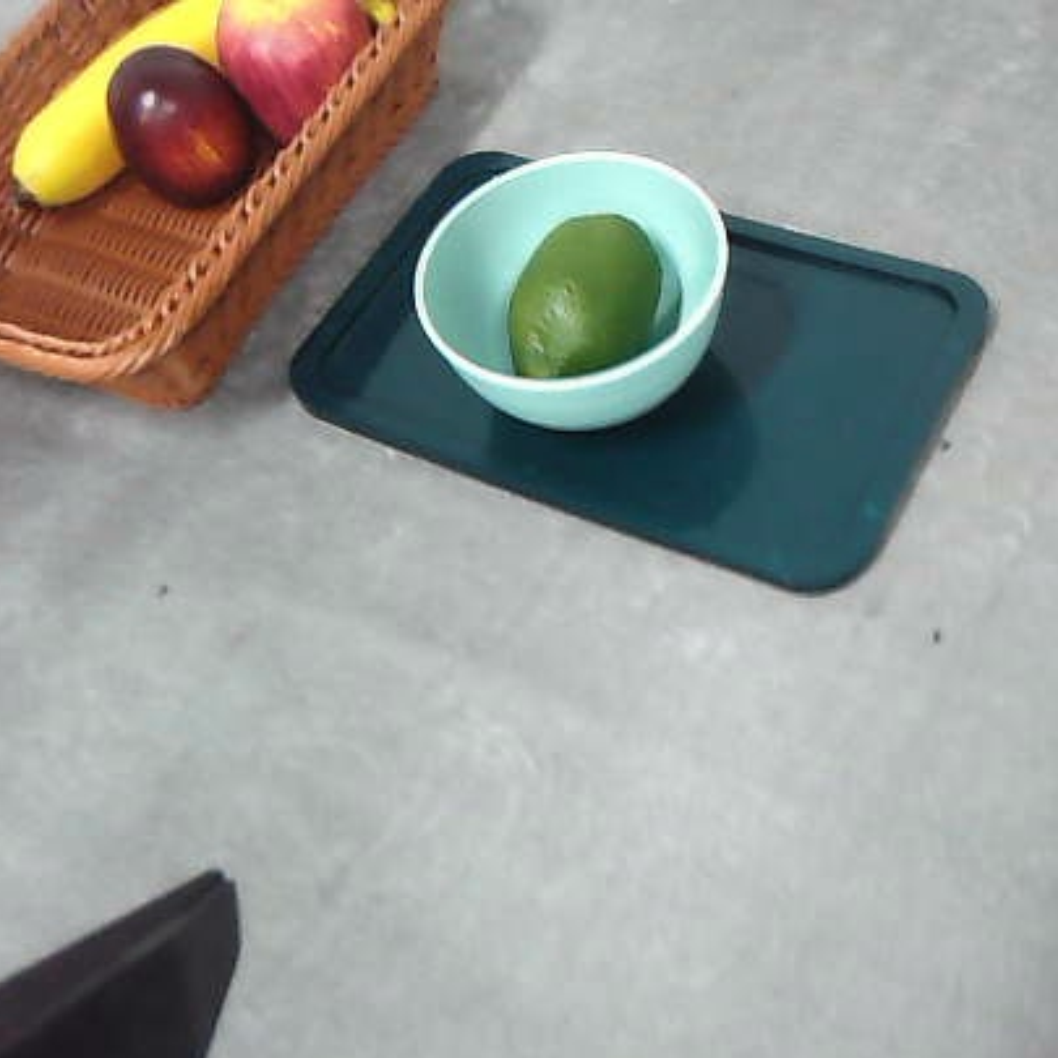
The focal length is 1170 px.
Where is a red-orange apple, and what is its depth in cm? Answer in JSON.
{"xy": [296, 53], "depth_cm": 51.9}
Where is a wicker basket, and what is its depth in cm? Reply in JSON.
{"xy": [77, 275], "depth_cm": 54.5}
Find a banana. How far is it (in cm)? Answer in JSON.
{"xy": [77, 137], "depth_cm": 53.3}
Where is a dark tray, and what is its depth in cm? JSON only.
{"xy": [858, 421], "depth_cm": 45.9}
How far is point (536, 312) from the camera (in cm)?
44.2
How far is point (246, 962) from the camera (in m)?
0.386
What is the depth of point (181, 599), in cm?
46.1
